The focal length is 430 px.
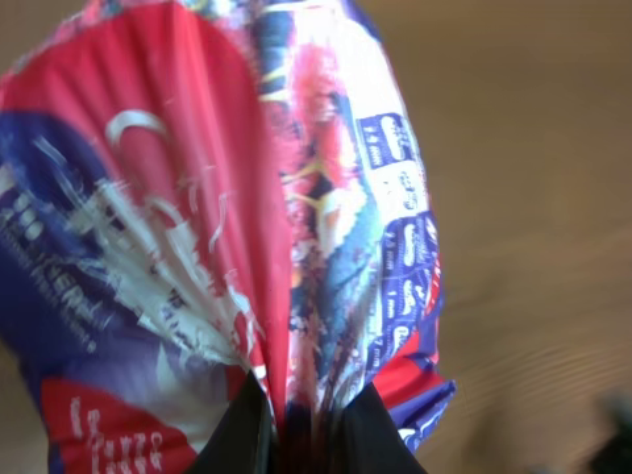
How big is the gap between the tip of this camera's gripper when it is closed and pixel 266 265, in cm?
2.8

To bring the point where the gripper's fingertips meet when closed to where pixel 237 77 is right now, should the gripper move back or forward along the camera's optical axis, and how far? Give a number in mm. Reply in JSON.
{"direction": "forward", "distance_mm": 18}

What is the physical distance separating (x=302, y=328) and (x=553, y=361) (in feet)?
2.417

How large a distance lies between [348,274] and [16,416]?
0.422 m

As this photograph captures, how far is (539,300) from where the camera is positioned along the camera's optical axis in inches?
27.17

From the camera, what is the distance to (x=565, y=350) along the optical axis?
70.8 cm

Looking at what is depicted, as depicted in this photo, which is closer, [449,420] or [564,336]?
[449,420]

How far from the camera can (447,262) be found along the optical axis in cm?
61.2

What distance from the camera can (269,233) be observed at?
0.095 metres

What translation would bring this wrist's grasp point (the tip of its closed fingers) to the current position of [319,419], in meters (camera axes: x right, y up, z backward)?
(0.006, 0.004, 0.026)

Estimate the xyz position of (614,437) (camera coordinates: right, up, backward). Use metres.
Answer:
(0.296, -0.200, -0.437)

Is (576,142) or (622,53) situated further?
(622,53)

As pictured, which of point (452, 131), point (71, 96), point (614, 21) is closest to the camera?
point (71, 96)

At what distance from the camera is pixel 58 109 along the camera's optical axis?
0.117 metres

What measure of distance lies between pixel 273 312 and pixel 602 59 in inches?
38.67

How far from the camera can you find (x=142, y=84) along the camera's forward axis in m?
0.116

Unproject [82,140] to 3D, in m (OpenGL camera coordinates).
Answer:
(-0.065, 0.027, -0.115)

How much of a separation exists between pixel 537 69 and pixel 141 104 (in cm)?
79.5

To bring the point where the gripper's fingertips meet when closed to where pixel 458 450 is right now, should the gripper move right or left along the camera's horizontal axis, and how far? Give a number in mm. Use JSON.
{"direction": "right", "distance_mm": 201}

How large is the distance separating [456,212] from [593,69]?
17.79 inches

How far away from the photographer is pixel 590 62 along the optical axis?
80.8cm

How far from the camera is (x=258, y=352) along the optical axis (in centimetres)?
8.4

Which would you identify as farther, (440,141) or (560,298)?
(560,298)

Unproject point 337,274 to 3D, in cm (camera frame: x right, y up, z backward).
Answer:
(0.5, -0.8, -9.4)

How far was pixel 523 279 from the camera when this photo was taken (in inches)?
26.73

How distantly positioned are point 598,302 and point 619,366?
122mm

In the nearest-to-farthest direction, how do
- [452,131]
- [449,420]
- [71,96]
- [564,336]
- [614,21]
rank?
[71,96] < [449,420] < [452,131] < [564,336] < [614,21]
